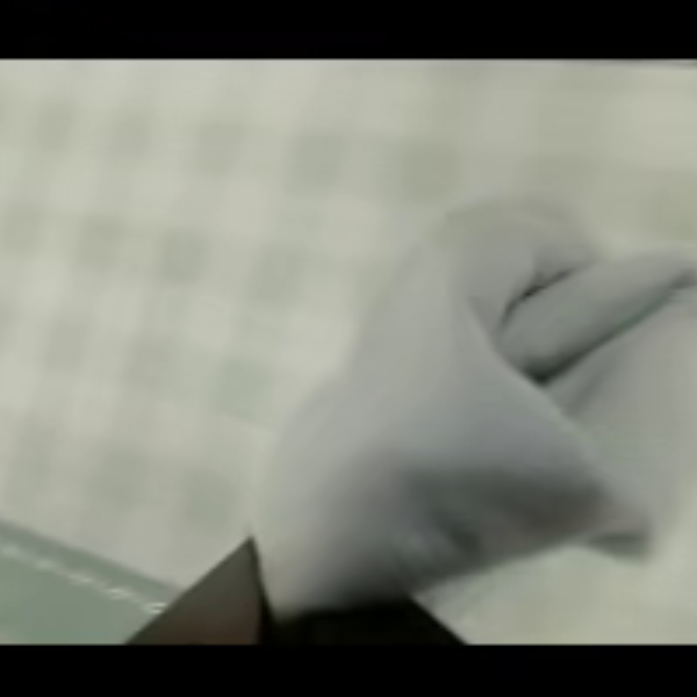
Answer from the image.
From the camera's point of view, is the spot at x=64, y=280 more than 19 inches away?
Yes

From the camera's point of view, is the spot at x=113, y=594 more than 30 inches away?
No

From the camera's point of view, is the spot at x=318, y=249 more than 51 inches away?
No

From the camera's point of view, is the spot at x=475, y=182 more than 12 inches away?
Yes

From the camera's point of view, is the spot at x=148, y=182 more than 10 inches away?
Yes

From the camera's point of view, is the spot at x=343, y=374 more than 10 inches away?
Yes

